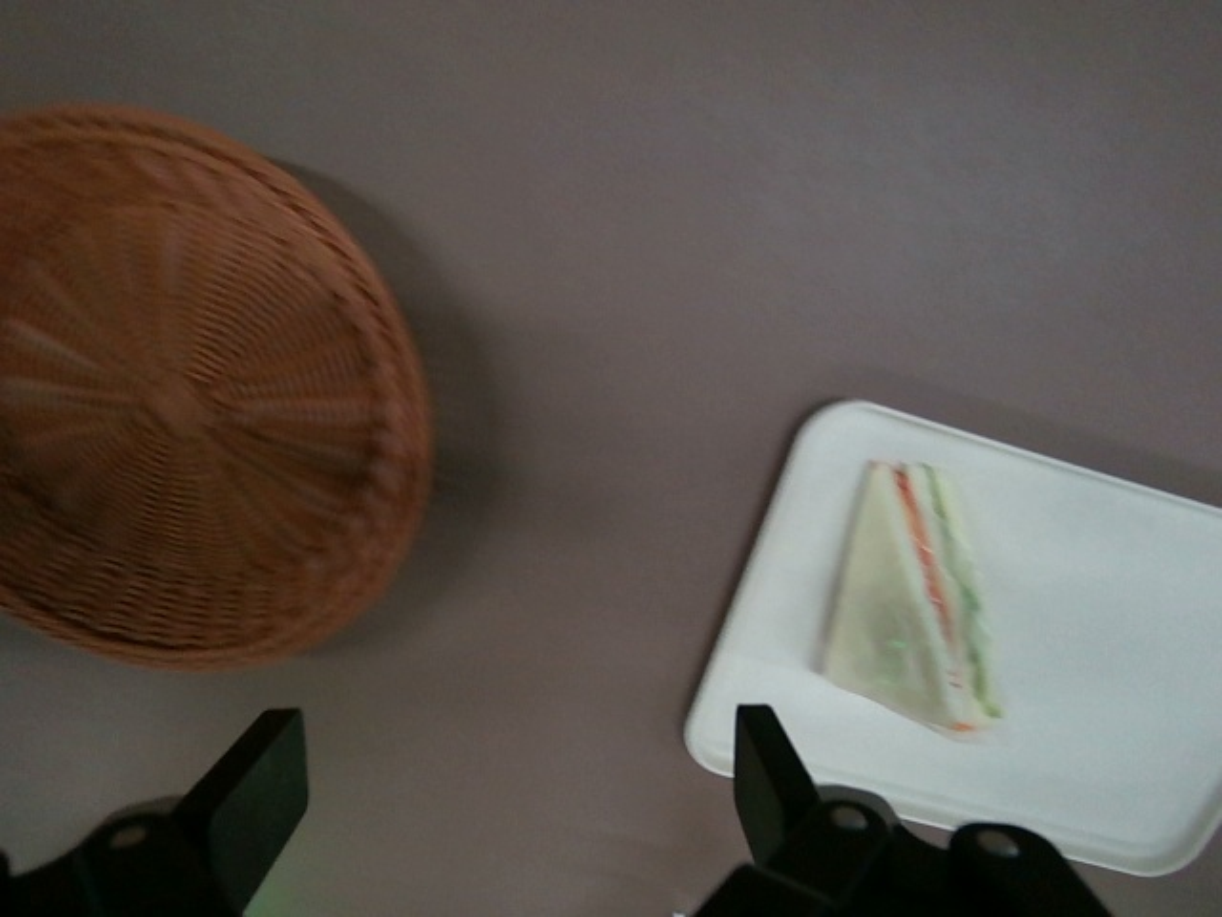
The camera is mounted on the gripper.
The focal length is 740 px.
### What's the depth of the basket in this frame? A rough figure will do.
Around 42 cm.

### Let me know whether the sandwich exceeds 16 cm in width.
No.

